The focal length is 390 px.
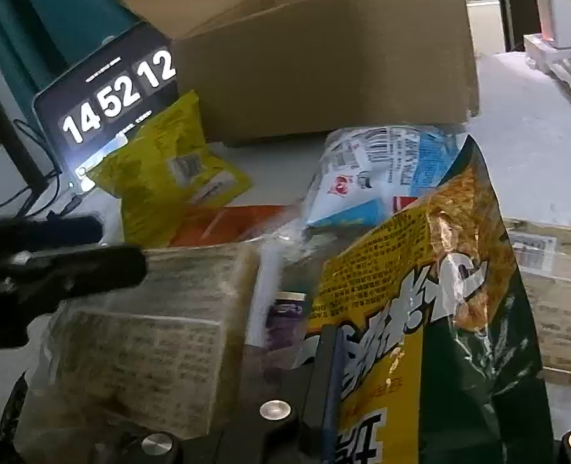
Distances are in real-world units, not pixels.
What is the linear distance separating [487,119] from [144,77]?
46.4 centimetres

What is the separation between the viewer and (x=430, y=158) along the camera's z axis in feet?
0.627

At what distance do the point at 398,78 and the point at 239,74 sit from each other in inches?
5.52

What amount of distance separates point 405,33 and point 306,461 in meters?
0.281

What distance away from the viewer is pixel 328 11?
0.881ft

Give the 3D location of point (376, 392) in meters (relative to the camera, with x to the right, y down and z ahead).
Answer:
(0.021, 0.040, 0.088)

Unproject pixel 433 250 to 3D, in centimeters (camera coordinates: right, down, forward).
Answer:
(3.9, 0.5, 9.9)

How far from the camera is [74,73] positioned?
0.491m

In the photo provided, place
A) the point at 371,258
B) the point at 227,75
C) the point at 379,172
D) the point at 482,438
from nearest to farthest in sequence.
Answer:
the point at 482,438, the point at 371,258, the point at 379,172, the point at 227,75

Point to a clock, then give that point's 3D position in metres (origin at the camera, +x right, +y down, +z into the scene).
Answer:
(118, 98), at (-0.251, -0.188, 0.509)

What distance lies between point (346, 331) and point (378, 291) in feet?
0.052

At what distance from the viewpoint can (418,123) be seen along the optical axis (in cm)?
28.8

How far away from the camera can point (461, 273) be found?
0.091m

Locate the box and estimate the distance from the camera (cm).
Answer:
[334,53], 28.4 cm

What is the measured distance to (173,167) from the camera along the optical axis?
1.007ft

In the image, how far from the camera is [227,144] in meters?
0.424

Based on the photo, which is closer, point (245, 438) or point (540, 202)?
point (245, 438)

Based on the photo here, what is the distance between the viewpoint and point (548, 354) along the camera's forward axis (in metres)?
0.120

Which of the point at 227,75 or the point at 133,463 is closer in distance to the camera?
the point at 133,463
